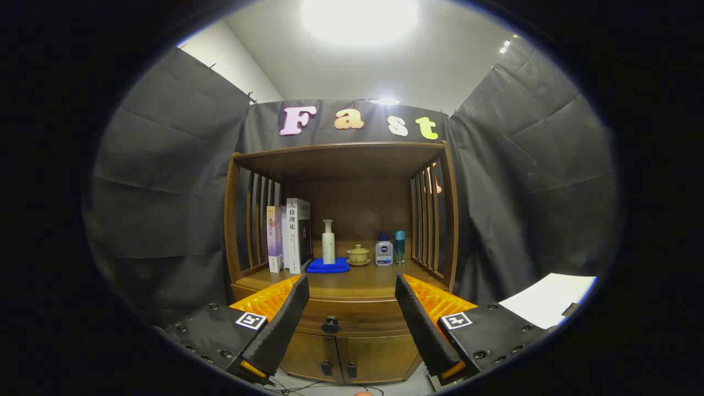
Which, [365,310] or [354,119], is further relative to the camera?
[354,119]

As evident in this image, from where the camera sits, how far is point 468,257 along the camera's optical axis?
1.000 metres

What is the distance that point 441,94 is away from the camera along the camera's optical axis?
206.5cm

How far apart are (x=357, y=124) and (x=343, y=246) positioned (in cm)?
107.6

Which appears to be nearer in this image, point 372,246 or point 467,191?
point 372,246

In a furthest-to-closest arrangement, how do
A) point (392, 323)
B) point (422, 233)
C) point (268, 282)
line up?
point (422, 233)
point (268, 282)
point (392, 323)

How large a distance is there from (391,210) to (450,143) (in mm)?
1100

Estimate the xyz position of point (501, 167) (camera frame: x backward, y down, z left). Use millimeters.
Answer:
(-830, -272, -902)

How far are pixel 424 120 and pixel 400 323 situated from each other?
5.409ft

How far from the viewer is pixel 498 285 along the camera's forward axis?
0.661m

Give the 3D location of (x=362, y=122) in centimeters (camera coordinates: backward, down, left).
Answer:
(-127.5, -74.7, -4.8)

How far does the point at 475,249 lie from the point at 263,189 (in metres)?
1.211

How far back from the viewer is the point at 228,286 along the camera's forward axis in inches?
27.63

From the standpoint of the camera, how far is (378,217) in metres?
0.698

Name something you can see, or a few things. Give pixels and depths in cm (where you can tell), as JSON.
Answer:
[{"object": "small lidded cup", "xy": [358, 254], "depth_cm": 58.9}, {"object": "wooden cabinet", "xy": [341, 165], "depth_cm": 51.5}, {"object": "countertop stand upright books", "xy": [290, 236], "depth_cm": 50.8}, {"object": "blue cloth", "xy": [321, 268], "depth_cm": 52.4}, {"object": "white pump bottle", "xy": [328, 242], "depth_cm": 58.9}, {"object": "white sheet", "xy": [544, 303]}]

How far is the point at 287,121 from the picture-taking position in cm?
118.4

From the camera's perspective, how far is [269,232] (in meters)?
0.496

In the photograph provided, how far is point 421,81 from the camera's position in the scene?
1904 mm
